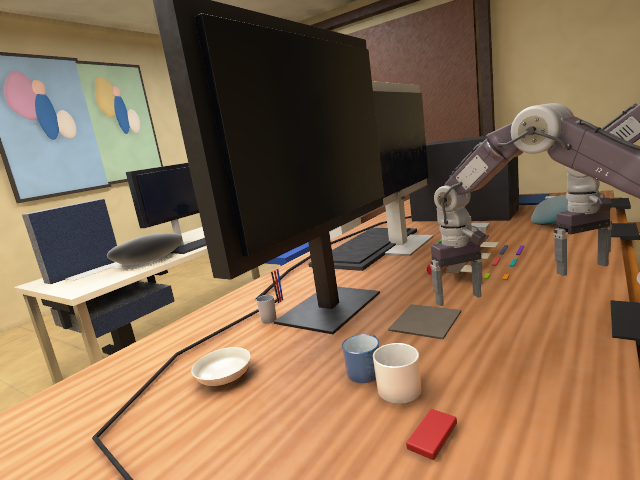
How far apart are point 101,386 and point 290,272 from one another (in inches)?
39.86

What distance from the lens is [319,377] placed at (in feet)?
3.60

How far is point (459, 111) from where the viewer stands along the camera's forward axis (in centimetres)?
457.1

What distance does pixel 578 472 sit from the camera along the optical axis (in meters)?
0.70

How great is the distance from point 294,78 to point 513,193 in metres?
1.78

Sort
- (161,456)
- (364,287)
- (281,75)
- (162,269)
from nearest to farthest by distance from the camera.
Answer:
(161,456) → (281,75) → (364,287) → (162,269)

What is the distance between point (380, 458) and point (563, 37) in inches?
184.49

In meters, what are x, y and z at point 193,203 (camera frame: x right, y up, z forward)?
(-0.984, 0.284, 3.118)

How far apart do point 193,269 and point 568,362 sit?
186.00 inches

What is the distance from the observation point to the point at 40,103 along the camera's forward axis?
4.07 metres

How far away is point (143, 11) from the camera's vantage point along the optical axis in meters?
4.40

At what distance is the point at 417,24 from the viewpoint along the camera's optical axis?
179.58 inches

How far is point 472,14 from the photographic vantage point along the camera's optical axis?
13.895 feet

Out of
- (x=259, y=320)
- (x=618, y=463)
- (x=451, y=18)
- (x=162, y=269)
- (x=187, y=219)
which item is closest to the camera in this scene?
(x=618, y=463)

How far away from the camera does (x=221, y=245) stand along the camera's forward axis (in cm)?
105.1

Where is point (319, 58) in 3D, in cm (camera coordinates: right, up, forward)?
(-0.2, 60.4, 133.3)

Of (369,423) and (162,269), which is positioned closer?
(369,423)

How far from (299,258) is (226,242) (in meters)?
1.23

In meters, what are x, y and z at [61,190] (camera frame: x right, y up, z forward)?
(-2.757, 0.528, 4.274)

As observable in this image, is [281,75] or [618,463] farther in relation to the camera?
[281,75]

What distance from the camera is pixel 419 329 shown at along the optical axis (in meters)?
1.26

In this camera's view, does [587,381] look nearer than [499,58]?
Yes

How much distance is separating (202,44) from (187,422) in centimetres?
92.2
